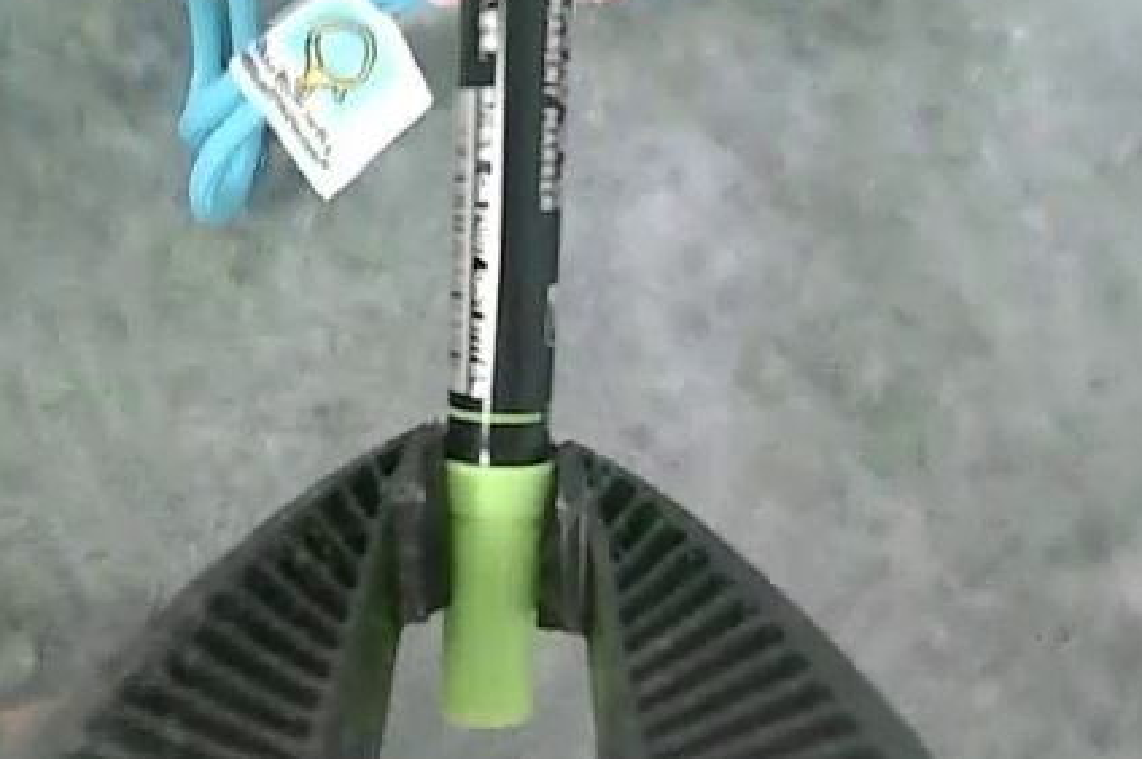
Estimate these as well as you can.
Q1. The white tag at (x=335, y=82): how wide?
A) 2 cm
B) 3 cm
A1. B

